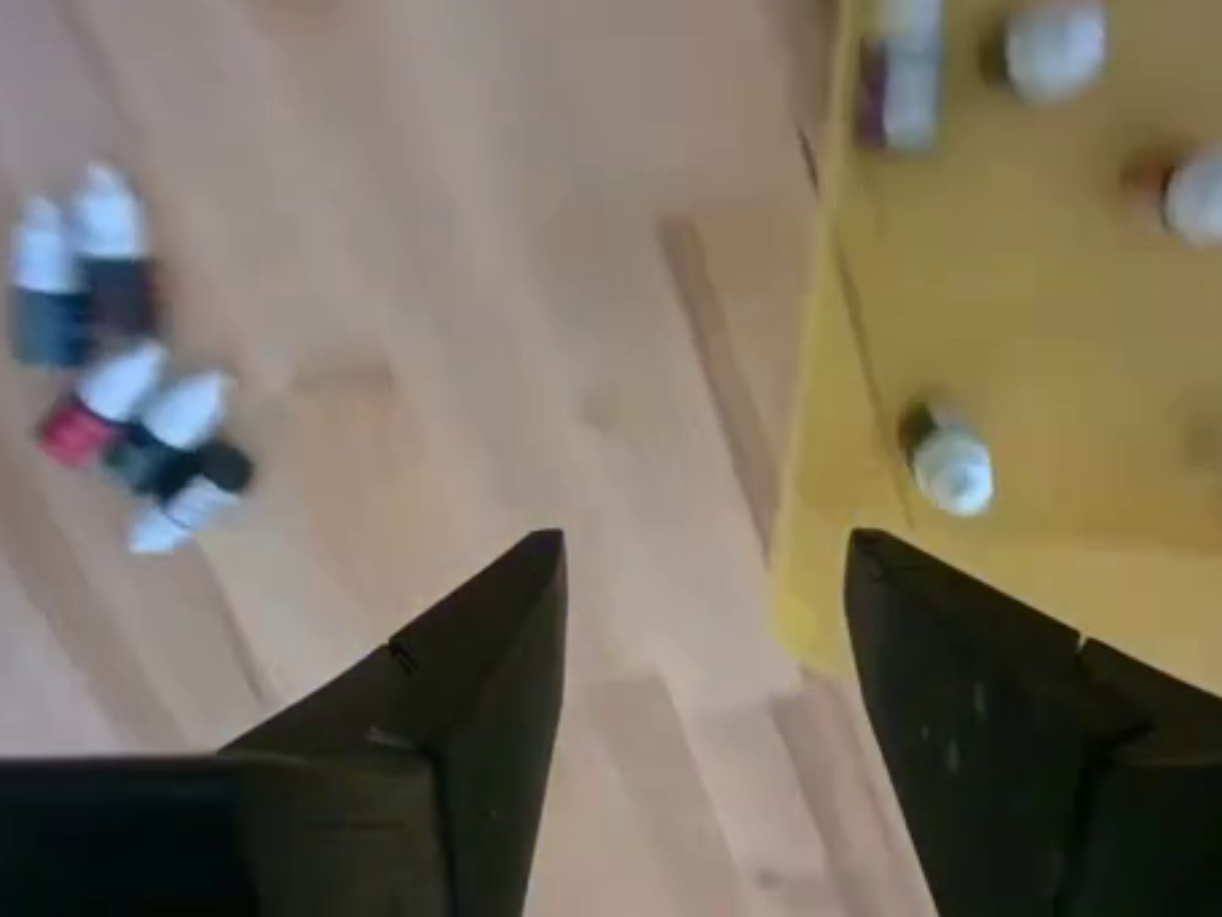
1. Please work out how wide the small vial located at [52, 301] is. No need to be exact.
2 cm
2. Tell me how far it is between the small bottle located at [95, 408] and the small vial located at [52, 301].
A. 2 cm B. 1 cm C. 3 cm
C.
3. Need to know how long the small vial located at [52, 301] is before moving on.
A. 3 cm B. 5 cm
B.
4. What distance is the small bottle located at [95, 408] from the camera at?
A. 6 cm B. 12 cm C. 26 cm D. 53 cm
C.
